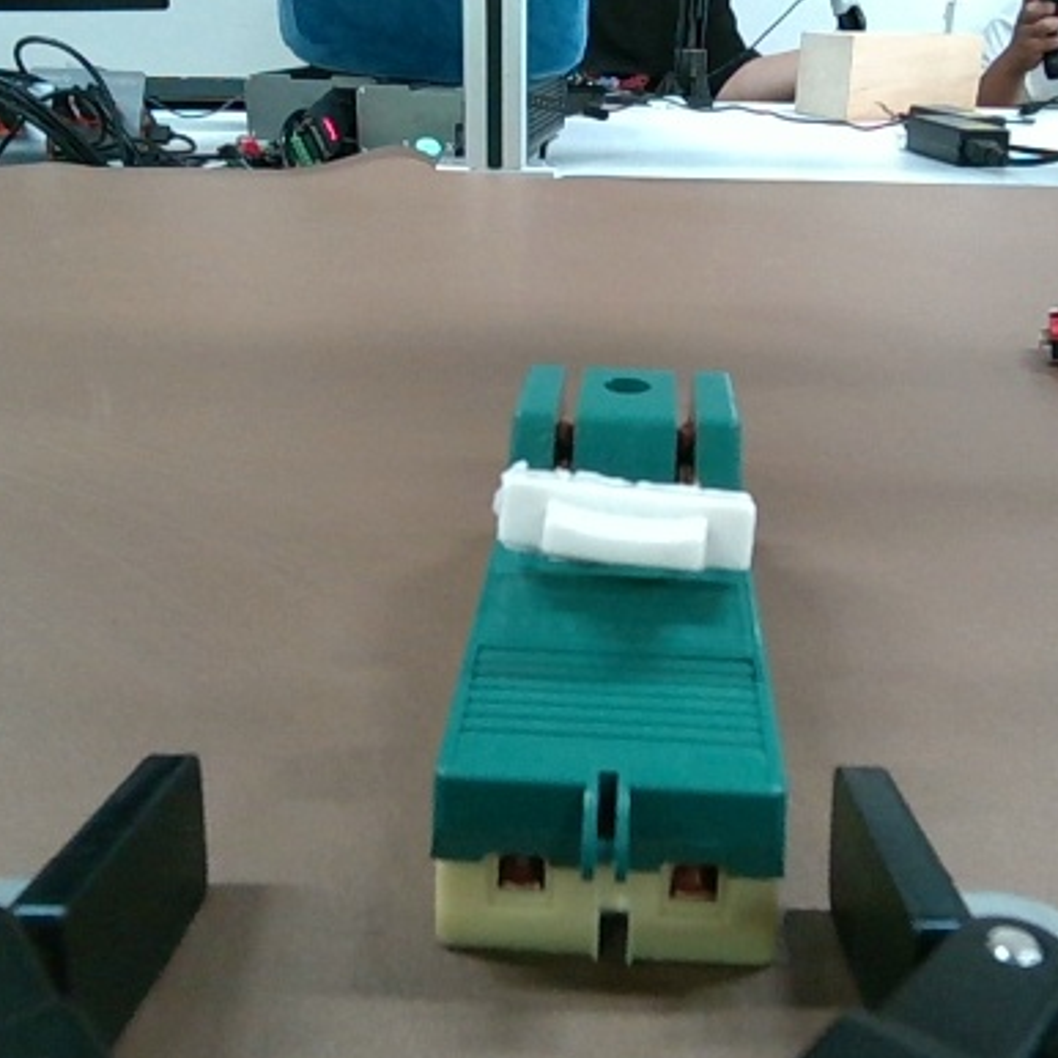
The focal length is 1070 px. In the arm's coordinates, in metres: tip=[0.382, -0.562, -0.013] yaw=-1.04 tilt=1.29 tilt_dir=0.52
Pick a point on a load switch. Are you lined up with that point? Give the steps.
Load switch: pixel (609, 711)
Spot straight below the gripper: (517, 821)
Error right in the image ≈ 0.013 m
Error up in the image ≈ -0.015 m, after correcting for the viewing angle (in raw pixels, the point is above the landing spot)
Image right, in the arm's axes = (cos(yaw), sin(yaw)) = (cos(-1.04), sin(-1.04)) = (0.506, -0.862)
Image up, in the arm's axes = (-sin(yaw), cos(yaw)) = (0.862, 0.506)
Move = error right × image right + error up × image up = 0.013 × (0.506, -0.862) + (-0.015) × (0.862, 0.506) = (-0.006, -0.019) m
Goal = tip + move = (0.382, -0.562) + (-0.006, -0.019) = (0.376, -0.581) m
Length of the move = √((-0.006)² + (-0.019)²) = 0.01992 m
Lined up (within 0.02 m)? 0.01992 < 0.02, so yes
